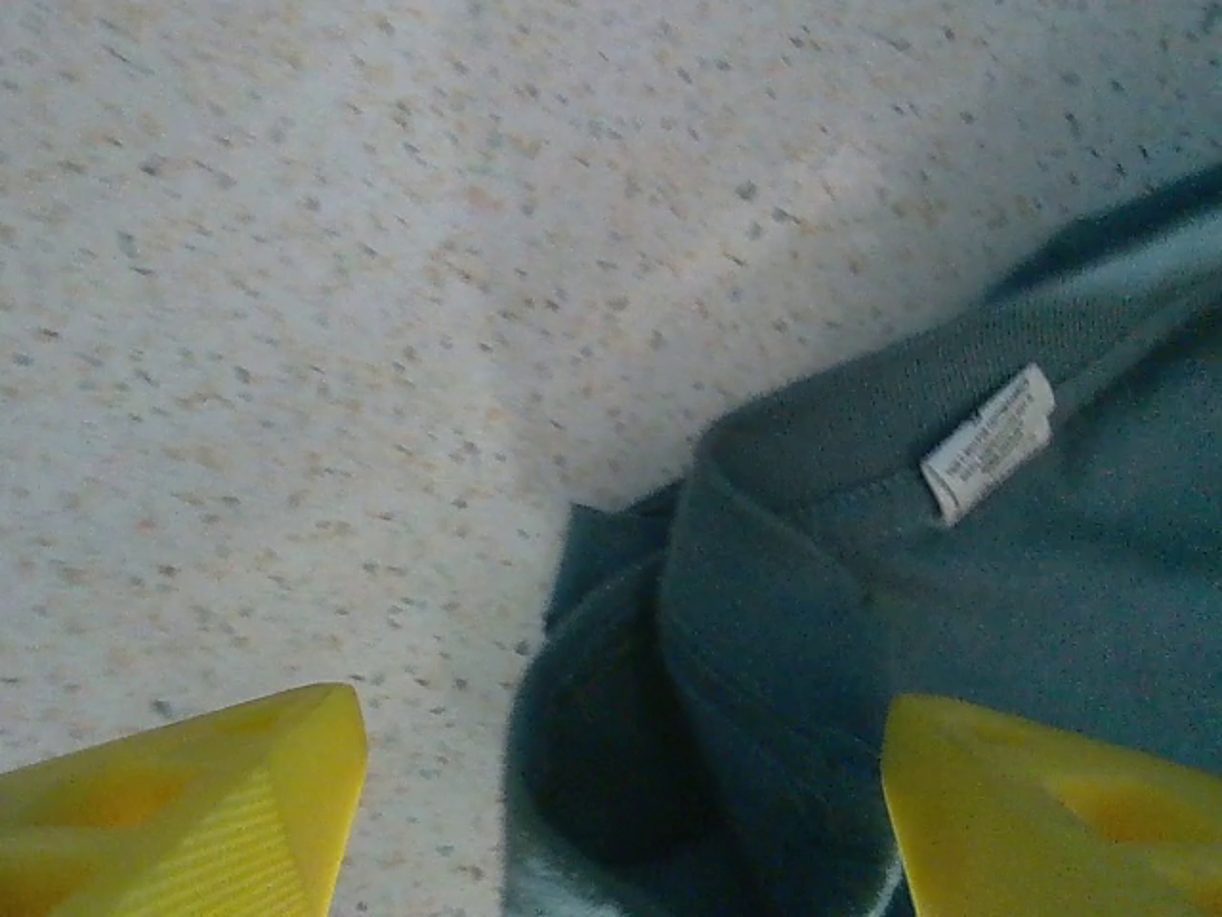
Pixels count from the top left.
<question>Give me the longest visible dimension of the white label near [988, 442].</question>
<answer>3.1 cm</answer>
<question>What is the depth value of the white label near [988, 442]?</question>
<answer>14.1 cm</answer>
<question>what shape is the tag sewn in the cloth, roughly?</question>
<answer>roughly rectangular</answer>
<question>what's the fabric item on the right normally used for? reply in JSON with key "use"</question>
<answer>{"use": "wearing as clothing"}</answer>
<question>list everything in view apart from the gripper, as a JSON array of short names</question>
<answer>["teal garment", "white label", "speckled surface"]</answer>
